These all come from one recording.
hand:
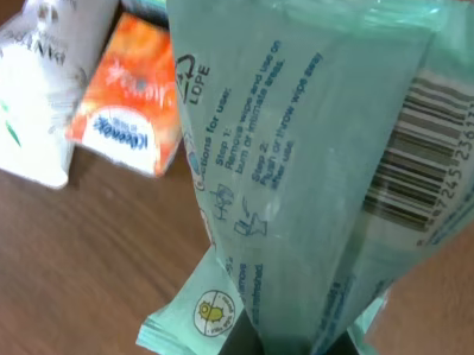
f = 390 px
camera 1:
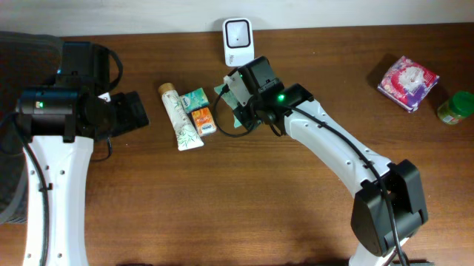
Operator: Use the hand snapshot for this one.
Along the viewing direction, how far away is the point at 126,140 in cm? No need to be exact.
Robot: approximately 21 cm
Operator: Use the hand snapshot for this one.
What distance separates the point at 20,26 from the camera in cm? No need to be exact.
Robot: approximately 21 cm
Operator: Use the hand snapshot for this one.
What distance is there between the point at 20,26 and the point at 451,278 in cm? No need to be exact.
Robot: approximately 28 cm
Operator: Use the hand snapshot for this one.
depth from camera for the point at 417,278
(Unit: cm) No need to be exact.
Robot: approximately 22 cm
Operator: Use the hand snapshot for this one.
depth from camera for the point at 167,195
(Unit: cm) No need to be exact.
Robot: approximately 23 cm
